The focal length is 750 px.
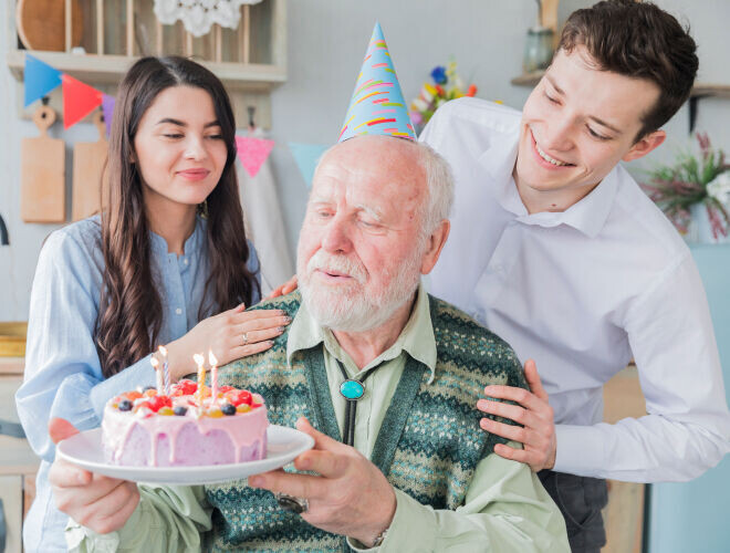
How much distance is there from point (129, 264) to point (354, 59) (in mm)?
1717

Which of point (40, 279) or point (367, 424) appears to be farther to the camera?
point (40, 279)

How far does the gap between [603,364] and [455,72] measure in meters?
1.81

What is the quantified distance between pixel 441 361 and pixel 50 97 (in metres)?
2.07

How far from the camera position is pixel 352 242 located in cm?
136

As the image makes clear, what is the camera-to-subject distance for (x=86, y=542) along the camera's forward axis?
3.71ft

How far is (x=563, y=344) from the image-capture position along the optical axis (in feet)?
5.52

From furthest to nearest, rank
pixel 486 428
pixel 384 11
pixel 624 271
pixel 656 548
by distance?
pixel 384 11, pixel 656 548, pixel 624 271, pixel 486 428

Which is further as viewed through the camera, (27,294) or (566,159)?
(27,294)

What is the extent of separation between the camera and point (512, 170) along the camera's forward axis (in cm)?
170

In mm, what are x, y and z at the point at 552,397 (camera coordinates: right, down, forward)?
(435, 281, 1732)

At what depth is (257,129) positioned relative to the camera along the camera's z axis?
2975 millimetres

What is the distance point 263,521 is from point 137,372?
18.5 inches

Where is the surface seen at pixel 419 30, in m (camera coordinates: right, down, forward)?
(0.23, -1.05, 3.19)

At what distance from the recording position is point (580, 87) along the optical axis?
141 centimetres

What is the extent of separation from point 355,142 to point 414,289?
0.30 m

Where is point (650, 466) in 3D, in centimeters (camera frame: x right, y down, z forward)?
(60, 40, 157)

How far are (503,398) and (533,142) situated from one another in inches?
20.7

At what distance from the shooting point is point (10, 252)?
2867mm

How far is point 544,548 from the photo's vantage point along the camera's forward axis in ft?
4.22

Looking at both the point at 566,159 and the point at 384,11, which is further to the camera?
the point at 384,11

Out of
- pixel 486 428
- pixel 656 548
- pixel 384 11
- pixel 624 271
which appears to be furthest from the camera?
pixel 384 11

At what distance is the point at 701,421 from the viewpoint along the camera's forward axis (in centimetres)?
160
